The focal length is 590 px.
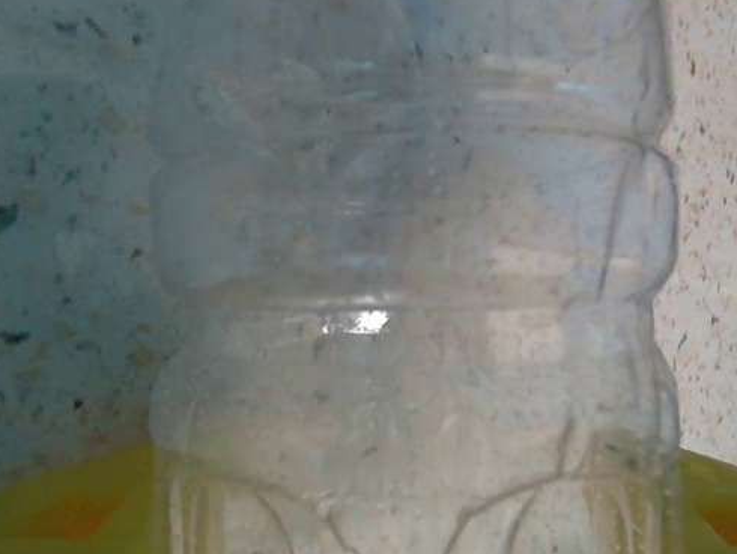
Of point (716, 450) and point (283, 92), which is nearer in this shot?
point (283, 92)

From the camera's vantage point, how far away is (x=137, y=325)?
3.66 inches

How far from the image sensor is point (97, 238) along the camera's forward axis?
8.8cm

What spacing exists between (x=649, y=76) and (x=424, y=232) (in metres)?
0.09

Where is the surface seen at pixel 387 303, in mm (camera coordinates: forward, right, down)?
(98, 3, 4)

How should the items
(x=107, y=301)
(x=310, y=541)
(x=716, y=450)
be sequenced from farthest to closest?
(x=716, y=450) → (x=107, y=301) → (x=310, y=541)

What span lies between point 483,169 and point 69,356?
0.259 feet

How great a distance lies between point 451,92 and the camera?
11.2 centimetres

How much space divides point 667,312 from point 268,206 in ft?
0.42

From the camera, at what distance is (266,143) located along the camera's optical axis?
0.10m

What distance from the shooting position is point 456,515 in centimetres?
7.2

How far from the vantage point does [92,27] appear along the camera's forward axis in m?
0.08

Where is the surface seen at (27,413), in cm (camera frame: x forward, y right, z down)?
(8.7, -4.9, 1.9)

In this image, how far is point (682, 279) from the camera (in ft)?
0.56

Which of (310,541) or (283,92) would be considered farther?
(283,92)

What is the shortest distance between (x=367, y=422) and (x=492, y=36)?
0.08 metres

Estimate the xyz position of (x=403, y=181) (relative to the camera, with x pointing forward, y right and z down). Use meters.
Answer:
(0.106, 0.007, -0.018)

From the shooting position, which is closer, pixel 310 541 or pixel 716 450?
pixel 310 541

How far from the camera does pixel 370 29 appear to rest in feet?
0.34

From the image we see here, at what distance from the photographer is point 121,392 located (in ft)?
0.31

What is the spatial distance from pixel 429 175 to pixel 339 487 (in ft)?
0.20

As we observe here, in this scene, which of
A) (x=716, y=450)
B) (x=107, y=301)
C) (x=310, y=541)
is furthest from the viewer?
(x=716, y=450)

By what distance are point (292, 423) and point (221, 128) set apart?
48mm
